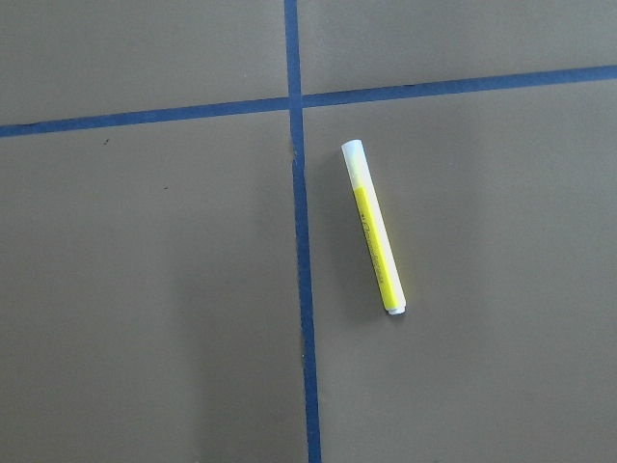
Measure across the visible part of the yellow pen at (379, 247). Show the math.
Real span ~ 13.3 cm
Endpoints: (351, 140), (397, 314)
Span in pixels = sqrt((397 - 351)**2 + (314 - 140)**2) = 180 px
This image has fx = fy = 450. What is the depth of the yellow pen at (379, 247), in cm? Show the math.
Depth = focal length * real span / span in pixels = 450 * 13.3 / 180 = 33.2 cm
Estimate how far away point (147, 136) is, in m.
0.37
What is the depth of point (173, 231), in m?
0.36
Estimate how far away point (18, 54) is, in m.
0.38
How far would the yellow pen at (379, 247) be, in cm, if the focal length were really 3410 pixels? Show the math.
Depth = focal length * real span / span in pixels = 3410 * 13.3 / 180 = 252.0 cm
